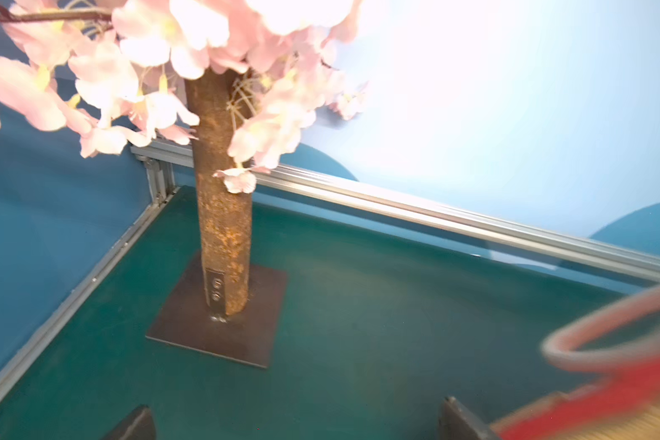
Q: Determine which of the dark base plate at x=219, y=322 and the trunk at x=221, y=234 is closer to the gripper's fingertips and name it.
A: The trunk
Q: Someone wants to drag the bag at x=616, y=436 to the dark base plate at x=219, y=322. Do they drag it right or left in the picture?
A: Left
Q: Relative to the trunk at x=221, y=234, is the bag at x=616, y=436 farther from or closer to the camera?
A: Closer
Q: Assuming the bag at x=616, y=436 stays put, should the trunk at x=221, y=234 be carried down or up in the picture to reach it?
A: Down
